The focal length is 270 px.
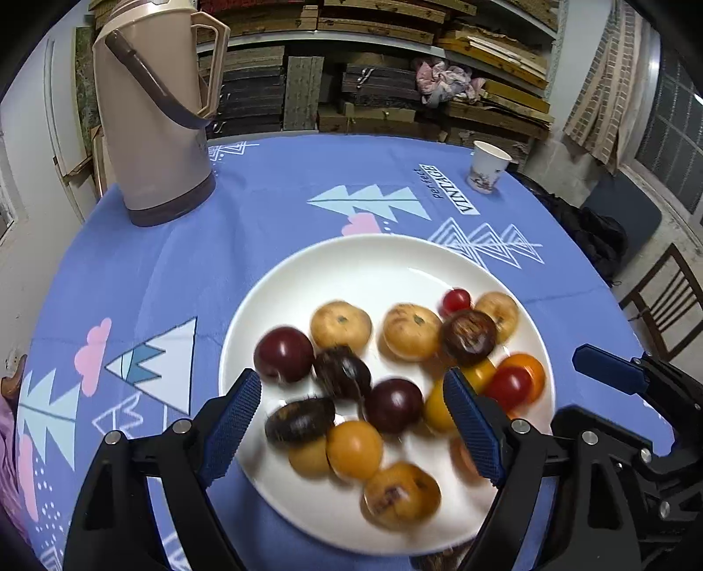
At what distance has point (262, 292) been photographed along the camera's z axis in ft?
0.657

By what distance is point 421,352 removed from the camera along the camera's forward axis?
18.7 centimetres

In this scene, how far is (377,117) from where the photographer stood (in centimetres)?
109.3

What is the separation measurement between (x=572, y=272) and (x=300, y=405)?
1.408ft

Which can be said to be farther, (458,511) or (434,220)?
(434,220)

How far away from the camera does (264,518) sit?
129 millimetres

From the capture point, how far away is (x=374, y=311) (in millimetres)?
234

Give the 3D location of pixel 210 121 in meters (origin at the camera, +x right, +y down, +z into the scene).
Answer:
(-0.194, -0.242, 0.271)

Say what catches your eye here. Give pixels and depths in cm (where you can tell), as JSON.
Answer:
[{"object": "white plate", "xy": [365, 250], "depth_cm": 24.8}, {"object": "paper cup", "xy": [488, 167], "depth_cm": 39.0}, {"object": "blurred dark brown fruit", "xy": [342, 371], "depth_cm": 15.8}, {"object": "wooden chair", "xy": [663, 298]}, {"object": "tall beige thermos", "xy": [154, 113]}]

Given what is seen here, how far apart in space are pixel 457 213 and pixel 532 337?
0.232 m

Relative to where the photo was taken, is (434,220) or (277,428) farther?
(434,220)

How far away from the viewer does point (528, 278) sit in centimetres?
29.7

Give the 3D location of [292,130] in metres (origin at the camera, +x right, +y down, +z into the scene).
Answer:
(-0.295, -0.827, 1.115)

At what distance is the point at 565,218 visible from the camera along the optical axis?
35.02 inches

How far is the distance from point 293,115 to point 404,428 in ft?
4.446

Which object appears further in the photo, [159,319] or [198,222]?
[198,222]

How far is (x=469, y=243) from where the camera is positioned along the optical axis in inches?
12.83

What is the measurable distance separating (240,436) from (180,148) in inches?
13.61
